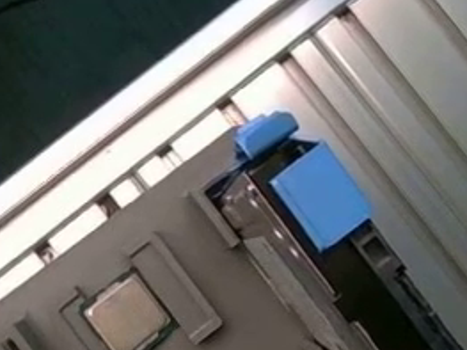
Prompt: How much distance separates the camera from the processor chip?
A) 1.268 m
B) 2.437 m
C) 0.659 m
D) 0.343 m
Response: D

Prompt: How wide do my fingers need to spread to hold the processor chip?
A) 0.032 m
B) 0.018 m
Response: A

